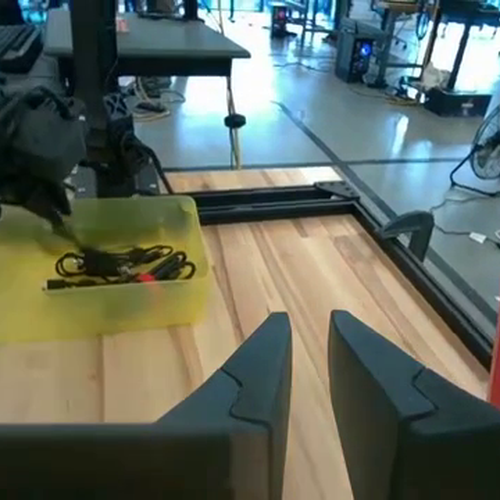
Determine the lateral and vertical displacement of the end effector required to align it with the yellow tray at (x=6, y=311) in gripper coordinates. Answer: Left: 26.2 cm; down: 14.6 cm.
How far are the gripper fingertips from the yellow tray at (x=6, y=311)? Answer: 41.2 cm.
